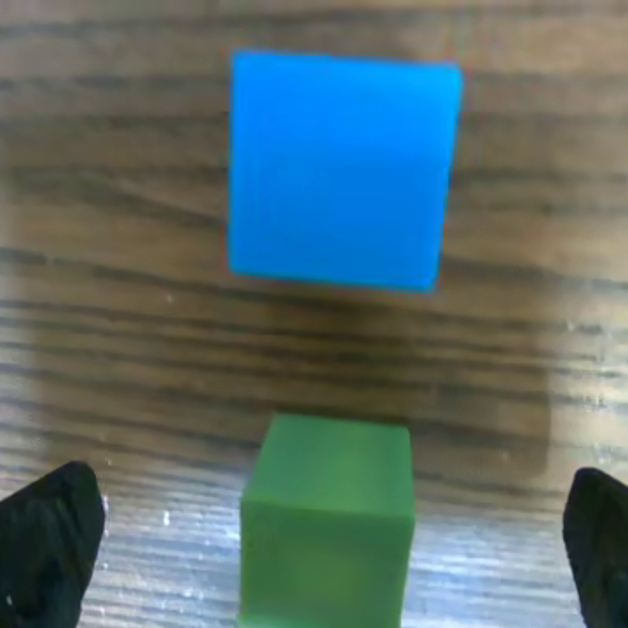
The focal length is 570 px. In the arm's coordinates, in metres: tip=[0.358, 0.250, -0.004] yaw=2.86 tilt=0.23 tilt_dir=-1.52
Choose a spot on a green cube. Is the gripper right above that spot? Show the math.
Green cube: at (328, 511)
Spot straight below the gripper: (330, 495)
Gap right in the image ≈ 0.000 m
Gap up in the image ≈ 0.006 m (measured in the arm's xy plane; from this camera angle, the point appears below the landing spot)
Image right, in the arm's axes = (cos(yaw), sin(yaw)) = (cos(2.86), sin(2.86)) = (-0.961, 0.278)
Image up, in the arm's axes = (-sin(yaw), cos(yaw)) = (-0.278, -0.961)
Move = gap right * image right + gap up * image up = 0.000 * (-0.961, 0.278) + 0.006 * (-0.278, -0.961) = (-0.002, -0.006) m
Target = tip + move = (0.358, 0.250) + (-0.002, -0.006) = (0.356, 0.244) m
Distance to move = sqrt((-0.002)^2 + (-0.006)^2) = 0.006 m
Lined up (within 0.02 m)? 0.006 < 0.02, so yes
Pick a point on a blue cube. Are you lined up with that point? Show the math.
Blue cube: at (341, 166)
Spot straight below the gripper: (330, 495)
Gap right in the image ≈ 0.002 m
Gap up in the image ≈ 0.056 m
Image right, in the arm's axes = (cos(yaw), sin(yaw)) = (cos(2.86), sin(2.86)) = (-0.961, 0.278)
Image up, in the arm's axes = (-sin(yaw), cos(yaw)) = (-0.278, -0.961)
Move = gap right * image right + gap up * image up = 0.002 * (-0.961, 0.278) + 0.056 * (-0.278, -0.961) = (-0.017, -0.053) m
Target = tip + move = (0.358, 0.250) + (-0.017, -0.053) = (0.341, 0.197) m
Distance to move = sqrt((-0.017)^2 + (-0.053)^2) = 0.056 m
Lined up (within 0.02 m)? 0.056 >= 0.02, so no
